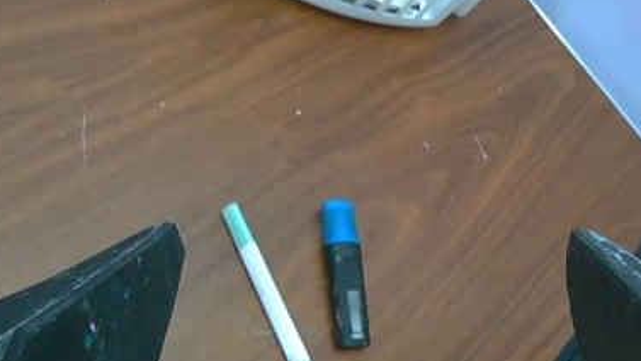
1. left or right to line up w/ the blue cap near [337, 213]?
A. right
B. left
B. left
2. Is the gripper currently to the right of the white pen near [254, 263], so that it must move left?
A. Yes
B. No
A. Yes
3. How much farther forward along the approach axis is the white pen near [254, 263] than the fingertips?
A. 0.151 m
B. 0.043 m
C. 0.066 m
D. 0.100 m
A. 0.151 m
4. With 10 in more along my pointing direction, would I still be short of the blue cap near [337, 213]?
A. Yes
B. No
B. No
